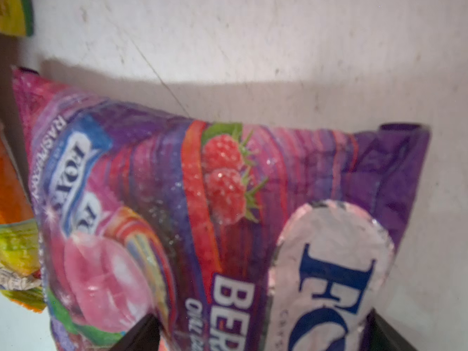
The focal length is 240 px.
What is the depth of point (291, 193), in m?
0.060
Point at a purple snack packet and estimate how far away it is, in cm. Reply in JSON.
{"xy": [235, 229], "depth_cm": 6.2}
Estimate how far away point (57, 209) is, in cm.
7.6
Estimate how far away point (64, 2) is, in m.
0.085
